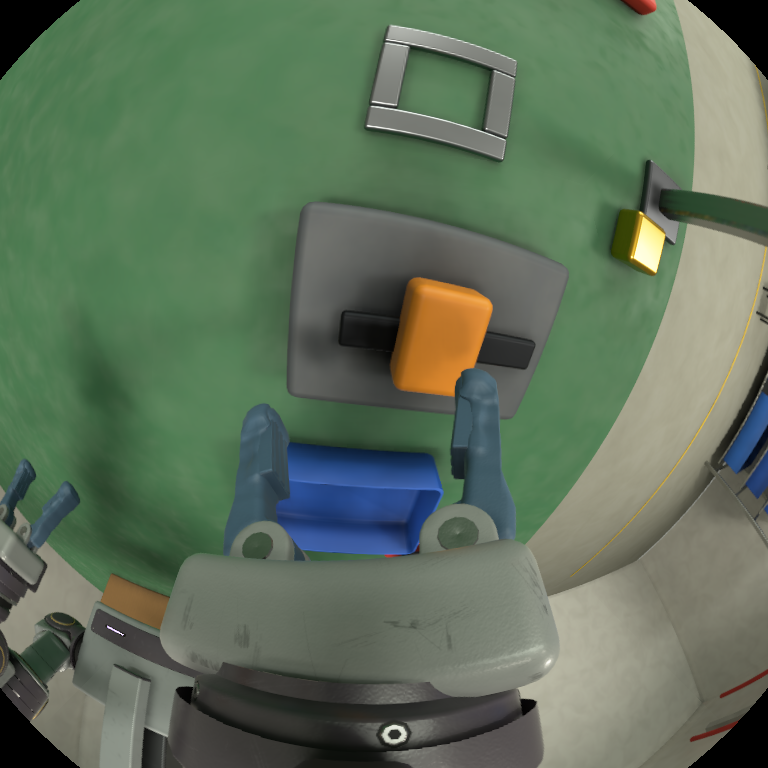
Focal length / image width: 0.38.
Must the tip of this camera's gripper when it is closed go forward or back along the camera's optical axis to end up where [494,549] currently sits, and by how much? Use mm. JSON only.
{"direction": "back", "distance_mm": 81}

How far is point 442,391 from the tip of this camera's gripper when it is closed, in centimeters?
6.1

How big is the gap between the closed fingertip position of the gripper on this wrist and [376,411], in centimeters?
14.0

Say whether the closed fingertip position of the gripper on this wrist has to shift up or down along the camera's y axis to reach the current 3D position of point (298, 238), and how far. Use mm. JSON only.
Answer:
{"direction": "up", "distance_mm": 91}

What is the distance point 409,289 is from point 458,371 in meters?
0.052

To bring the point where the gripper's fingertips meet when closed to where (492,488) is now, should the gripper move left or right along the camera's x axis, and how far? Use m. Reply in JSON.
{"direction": "right", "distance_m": 0.035}

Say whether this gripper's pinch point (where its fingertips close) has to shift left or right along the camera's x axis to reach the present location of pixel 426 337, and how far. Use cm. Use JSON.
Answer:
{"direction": "right", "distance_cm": 2.9}

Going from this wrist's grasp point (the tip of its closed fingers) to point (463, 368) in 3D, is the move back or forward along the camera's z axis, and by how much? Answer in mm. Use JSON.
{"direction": "forward", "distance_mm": 38}

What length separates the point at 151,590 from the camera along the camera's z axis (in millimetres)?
578

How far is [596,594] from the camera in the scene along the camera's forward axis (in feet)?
11.651

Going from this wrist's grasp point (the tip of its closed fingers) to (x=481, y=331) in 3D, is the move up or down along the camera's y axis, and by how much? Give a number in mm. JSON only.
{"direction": "up", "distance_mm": 38}

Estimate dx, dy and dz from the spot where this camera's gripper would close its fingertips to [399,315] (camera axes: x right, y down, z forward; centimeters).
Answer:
(1.7, -5.1, 5.0)

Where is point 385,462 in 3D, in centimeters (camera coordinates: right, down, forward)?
(0.1, 7.3, 26.8)

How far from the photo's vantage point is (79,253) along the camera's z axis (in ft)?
0.496

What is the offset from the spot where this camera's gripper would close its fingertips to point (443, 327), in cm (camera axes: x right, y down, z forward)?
(3.8, -3.9, 2.5)

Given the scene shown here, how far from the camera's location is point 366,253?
152 mm

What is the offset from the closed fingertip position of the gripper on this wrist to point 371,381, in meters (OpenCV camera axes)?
(-0.001, -0.011, 0.072)

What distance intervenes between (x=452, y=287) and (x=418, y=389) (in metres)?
0.059

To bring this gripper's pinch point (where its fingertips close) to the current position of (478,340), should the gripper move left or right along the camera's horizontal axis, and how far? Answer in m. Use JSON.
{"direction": "right", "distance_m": 0.058}

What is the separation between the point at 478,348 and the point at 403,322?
0.143 ft
